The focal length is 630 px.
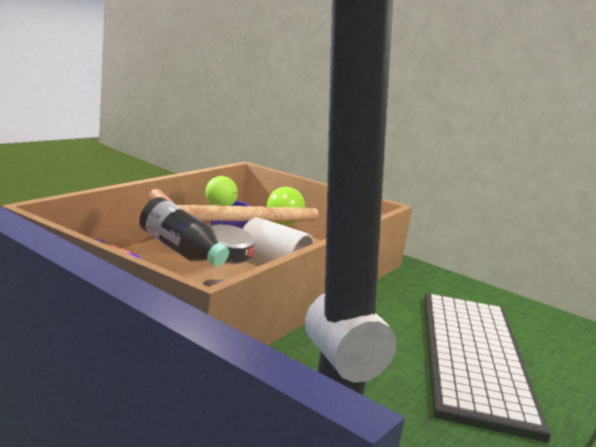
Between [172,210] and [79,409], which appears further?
[172,210]

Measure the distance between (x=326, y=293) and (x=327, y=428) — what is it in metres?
0.442

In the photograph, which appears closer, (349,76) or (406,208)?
(349,76)

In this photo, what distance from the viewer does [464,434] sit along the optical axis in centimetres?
73.5

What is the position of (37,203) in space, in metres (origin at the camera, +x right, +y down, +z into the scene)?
(-0.398, -0.030, 0.944)

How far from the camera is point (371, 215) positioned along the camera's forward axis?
596 millimetres

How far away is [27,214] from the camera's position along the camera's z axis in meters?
0.887

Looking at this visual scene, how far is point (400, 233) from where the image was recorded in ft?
3.931

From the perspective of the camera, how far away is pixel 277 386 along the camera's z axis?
0.696 ft

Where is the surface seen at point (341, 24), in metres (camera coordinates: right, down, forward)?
(0.037, -0.170, 0.540)

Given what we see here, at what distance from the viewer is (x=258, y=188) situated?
1.382 m

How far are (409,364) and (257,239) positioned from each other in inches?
12.92

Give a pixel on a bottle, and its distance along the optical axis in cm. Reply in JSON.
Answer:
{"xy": [181, 231], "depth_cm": 87.3}

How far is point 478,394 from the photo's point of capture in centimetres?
79.2

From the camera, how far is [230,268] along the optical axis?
1106mm

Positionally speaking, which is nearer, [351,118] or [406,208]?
[351,118]

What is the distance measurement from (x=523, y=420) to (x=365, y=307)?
0.893ft

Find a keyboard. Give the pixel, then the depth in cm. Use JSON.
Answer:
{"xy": [480, 370], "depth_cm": 85.2}

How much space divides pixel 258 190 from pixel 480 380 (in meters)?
0.699

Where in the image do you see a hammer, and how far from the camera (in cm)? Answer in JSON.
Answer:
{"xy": [243, 211], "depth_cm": 107.6}
